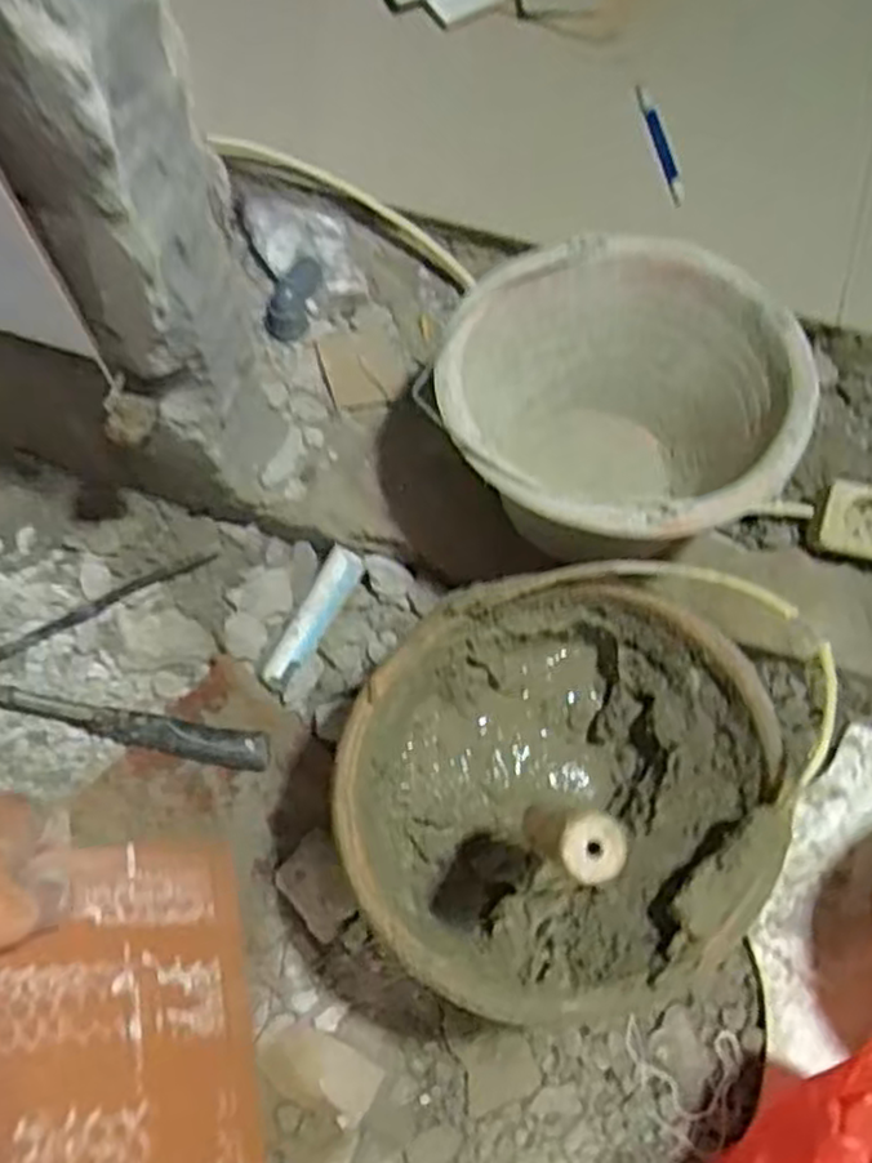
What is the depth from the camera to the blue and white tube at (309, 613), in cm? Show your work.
Edges: (353, 552), (272, 690)
Actual span across the view ≈ 13.8 cm
Apparent span = sqrt((353 - 272)^2 + (690 - 552)^2) = 160 px
Focal length ≈ 920 px
Distance from the camera = focal length * actual span / apparent span = 920 * 13.8 / 160 = 79.3 cm
